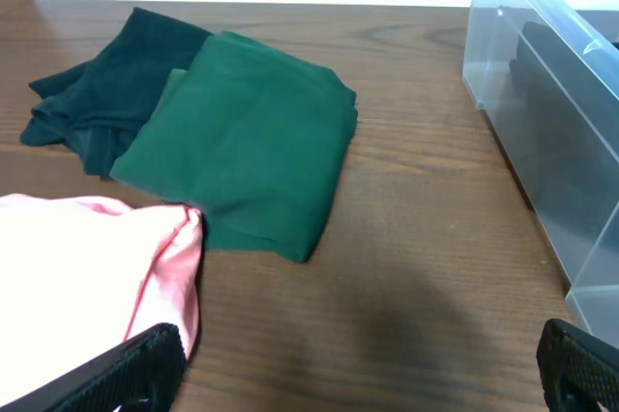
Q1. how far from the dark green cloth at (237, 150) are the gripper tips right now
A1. 6.9 in

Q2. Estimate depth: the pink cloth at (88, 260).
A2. 7.9 in

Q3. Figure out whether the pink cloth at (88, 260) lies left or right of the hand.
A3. Left

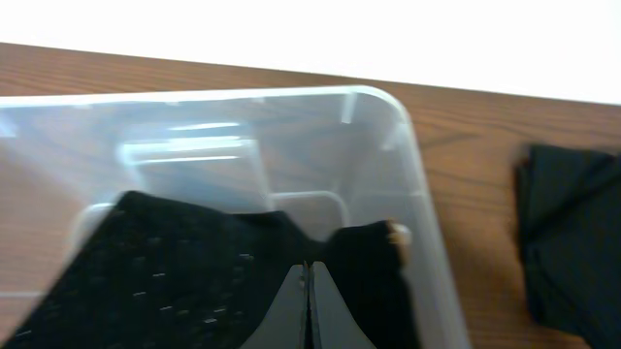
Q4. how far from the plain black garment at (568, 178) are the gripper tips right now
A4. 13.6 in

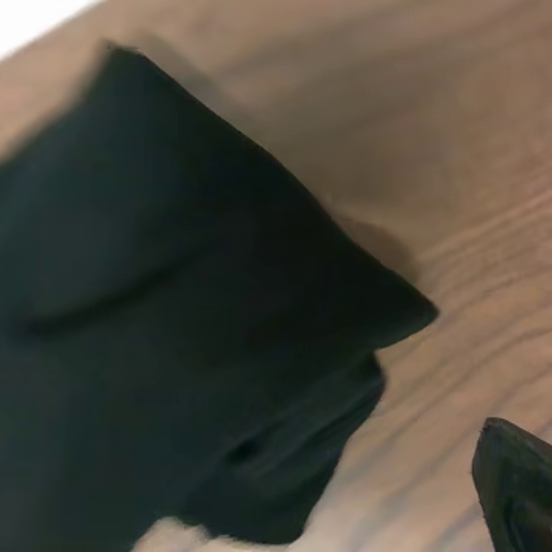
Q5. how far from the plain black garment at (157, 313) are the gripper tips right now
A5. 6.7 in

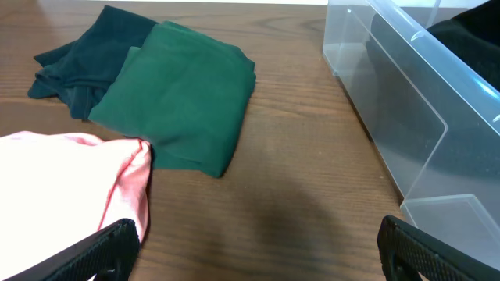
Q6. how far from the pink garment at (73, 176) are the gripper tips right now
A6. 7.0 in

